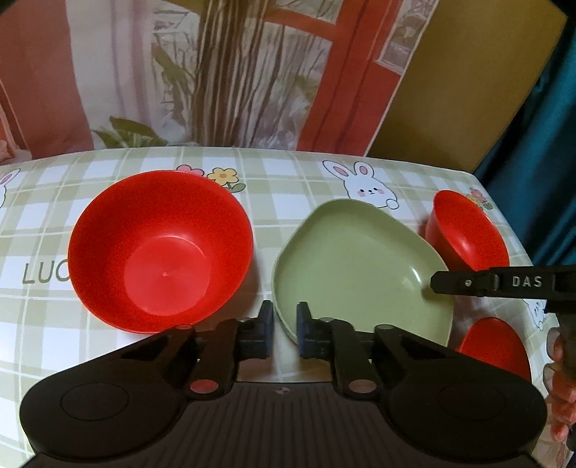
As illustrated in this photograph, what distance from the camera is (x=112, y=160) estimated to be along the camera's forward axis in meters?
0.23

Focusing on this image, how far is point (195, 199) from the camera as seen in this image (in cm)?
17.9

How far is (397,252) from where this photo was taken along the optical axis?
221 mm

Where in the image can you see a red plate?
(495, 347)

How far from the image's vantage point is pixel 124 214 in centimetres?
16.4

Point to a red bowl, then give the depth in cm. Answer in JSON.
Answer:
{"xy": [160, 248], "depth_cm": 18.3}

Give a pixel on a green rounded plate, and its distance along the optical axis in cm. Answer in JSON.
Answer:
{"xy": [355, 266], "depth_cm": 21.1}

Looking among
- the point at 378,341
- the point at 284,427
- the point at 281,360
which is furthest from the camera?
the point at 281,360

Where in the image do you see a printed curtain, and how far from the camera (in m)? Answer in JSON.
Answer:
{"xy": [230, 72], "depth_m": 0.245}

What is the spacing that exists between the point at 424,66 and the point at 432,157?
0.607ft

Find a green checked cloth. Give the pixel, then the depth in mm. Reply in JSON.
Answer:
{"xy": [281, 180], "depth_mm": 268}

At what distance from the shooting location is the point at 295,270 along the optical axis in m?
0.19

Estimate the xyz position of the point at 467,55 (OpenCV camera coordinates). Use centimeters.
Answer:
(24.9, -25.4, 23.7)

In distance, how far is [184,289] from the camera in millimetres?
173

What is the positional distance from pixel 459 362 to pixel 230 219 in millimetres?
149

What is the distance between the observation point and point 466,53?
0.764ft

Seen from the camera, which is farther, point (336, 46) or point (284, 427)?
point (336, 46)

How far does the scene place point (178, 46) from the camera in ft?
0.65

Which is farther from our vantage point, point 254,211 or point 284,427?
point 254,211

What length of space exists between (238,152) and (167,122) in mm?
100

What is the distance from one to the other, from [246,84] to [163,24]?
11.9 cm

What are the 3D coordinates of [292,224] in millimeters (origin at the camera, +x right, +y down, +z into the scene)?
(6, -15, 235)
